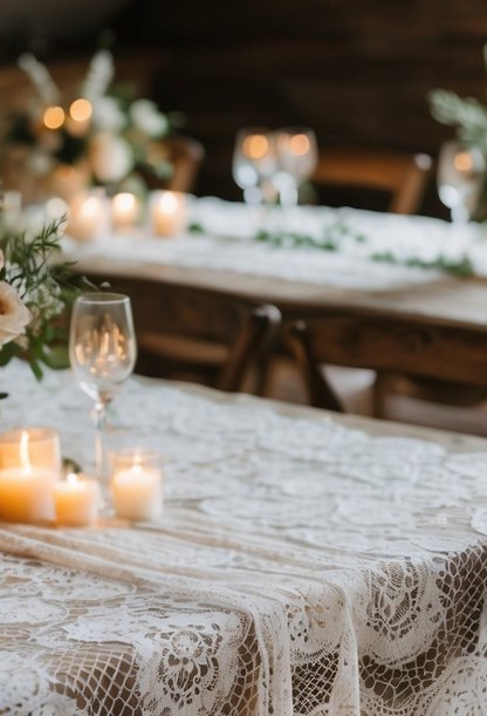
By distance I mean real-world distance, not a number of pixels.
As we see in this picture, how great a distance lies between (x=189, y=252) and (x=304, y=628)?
2.28m

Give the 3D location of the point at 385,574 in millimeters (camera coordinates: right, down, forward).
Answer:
(135, 205, 1624)

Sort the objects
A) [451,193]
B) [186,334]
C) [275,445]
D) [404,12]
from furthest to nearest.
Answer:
[404,12], [451,193], [186,334], [275,445]

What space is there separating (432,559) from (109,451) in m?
0.41

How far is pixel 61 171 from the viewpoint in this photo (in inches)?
166

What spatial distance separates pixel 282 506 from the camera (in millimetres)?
1861

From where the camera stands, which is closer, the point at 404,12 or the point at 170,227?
the point at 170,227

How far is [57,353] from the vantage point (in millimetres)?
2021

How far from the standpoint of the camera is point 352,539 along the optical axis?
5.68 feet

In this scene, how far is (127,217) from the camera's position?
4.08 metres

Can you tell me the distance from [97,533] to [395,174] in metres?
2.75

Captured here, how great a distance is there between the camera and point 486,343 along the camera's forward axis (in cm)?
236

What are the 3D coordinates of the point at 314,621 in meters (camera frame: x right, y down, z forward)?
(0.06, 0.24, 1.54)

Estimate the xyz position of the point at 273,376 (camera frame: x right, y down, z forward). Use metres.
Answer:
(0.08, 0.05, 4.80)

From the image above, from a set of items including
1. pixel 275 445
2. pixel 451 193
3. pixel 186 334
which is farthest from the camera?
pixel 451 193

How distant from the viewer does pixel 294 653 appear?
1.52 metres

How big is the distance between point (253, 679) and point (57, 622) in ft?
0.58

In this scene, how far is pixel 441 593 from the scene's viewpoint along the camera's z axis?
166 cm

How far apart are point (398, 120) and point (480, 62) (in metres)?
0.38

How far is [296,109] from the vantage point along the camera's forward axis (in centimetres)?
636

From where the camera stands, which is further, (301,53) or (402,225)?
(301,53)

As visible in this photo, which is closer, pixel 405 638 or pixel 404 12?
pixel 405 638

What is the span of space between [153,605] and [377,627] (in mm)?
219
